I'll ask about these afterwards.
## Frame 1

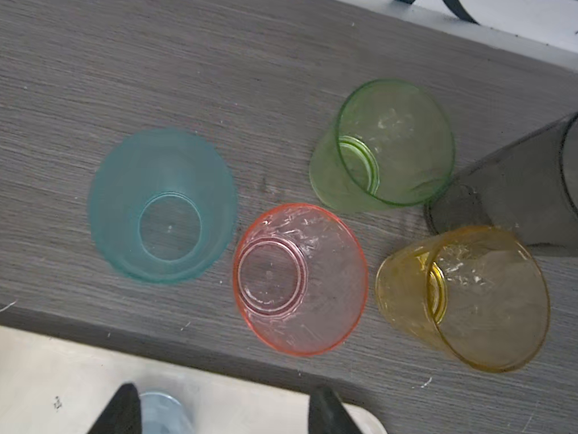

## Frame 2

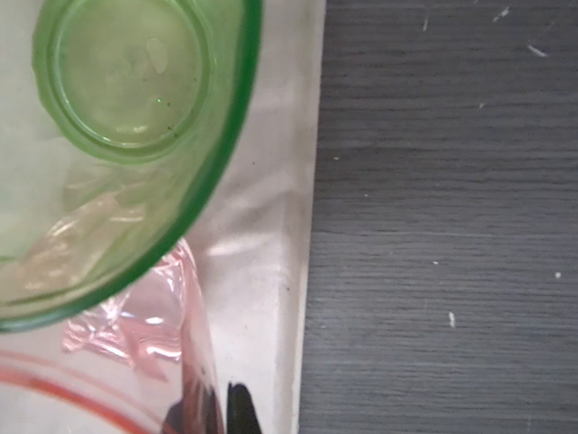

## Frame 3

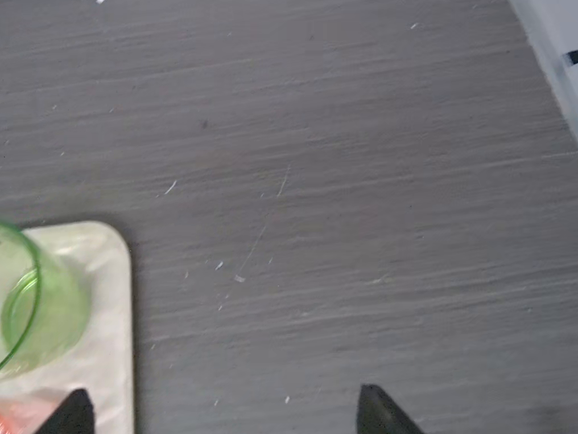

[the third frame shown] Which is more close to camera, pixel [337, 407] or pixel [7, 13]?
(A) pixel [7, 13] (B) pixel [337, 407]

B

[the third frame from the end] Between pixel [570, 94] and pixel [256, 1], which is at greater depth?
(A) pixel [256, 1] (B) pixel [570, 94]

B

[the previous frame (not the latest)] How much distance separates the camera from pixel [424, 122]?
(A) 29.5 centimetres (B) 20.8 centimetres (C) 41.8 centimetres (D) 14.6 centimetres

D

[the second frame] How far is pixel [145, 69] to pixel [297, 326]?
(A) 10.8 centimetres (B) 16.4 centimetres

A

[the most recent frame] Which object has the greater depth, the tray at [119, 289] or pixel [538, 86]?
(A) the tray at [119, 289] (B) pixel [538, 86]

B

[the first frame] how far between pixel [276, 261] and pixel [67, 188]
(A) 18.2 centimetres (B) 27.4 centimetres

A

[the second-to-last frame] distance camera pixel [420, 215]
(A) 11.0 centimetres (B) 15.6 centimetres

B

